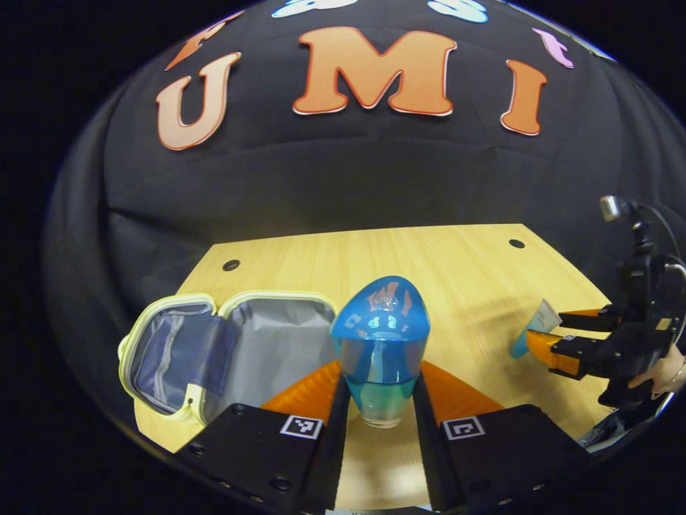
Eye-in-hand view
Where along the depth axis is pixel (481,309), counting from the camera (centimetres)? No need to be exact. Reply in plain English.
Answer:
Looks like 38 cm.
Which of pixel (485,285) and pixel (213,197) is the camera farther from? Reply in plain English.
Answer:
Pixel (213,197) is further away.
I want to know how far pixel (280,335) is from the camera. Report lengths in centimetres. No need to be exact. Reply in plain English.
Answer:
It's about 40 cm away.
Say the depth of pixel (439,213). Report lengths in centimetres. No need to be exact. Reply in plain English.
Answer:
Maybe 62 cm.
Tell me the distance between the camera and pixel (463,244). Report lengths in centimetres. No need to be exact. Reply in plain English.
Answer:
Pixel (463,244) sits about 58 cm away.
If you measured straight from pixel (439,213) to pixel (280,335) with a ruler, what would you get (centimetres)? No need to be exact. Reply in plain English.
Answer:
About 56 cm apart.
Give me the range from the camera to pixel (528,234). Report lengths in centimetres. No need to be exact. Reply in plain English.
Answer:
It's about 60 cm away.
